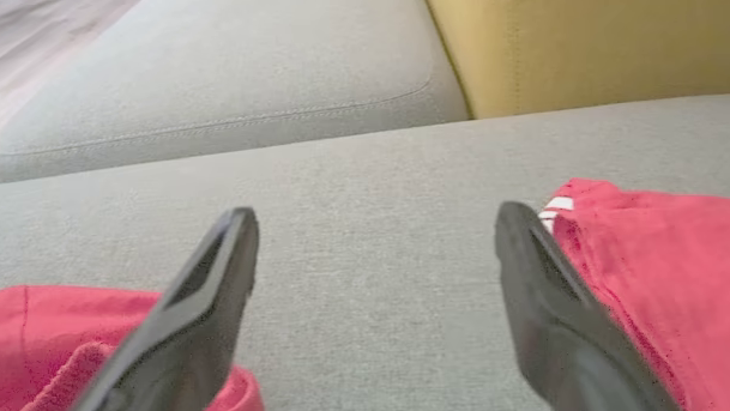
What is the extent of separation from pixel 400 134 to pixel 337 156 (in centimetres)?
6.0

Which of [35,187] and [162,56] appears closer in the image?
[35,187]

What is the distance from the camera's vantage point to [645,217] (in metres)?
0.28

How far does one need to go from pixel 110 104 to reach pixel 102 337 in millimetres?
501

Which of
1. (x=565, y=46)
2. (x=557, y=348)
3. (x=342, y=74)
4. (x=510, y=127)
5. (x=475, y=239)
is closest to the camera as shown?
(x=557, y=348)

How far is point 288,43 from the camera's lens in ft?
2.35

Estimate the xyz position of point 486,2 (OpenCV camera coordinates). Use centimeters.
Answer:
(11.8, -19.8, 56.4)

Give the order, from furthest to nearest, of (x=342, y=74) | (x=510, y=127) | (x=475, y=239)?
(x=342, y=74), (x=510, y=127), (x=475, y=239)

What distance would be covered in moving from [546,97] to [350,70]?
0.22 metres

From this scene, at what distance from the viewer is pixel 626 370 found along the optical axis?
7.3 centimetres

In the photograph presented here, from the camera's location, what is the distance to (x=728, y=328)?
0.22 m

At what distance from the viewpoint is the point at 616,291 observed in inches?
9.18

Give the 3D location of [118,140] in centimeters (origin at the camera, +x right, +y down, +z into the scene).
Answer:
(-26.7, -7.0, 63.4)

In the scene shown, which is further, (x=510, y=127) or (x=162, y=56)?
(x=162, y=56)

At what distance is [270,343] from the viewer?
0.915 ft

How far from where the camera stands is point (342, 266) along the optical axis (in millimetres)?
317

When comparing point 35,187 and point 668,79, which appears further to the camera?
point 668,79

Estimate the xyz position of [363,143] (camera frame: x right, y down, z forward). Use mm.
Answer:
(-1, -49, 462)

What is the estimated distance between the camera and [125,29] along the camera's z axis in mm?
894

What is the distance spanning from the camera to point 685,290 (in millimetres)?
233

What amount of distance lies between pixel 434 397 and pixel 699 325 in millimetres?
105

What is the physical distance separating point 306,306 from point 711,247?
18.7 centimetres

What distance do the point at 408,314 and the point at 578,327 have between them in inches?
8.09
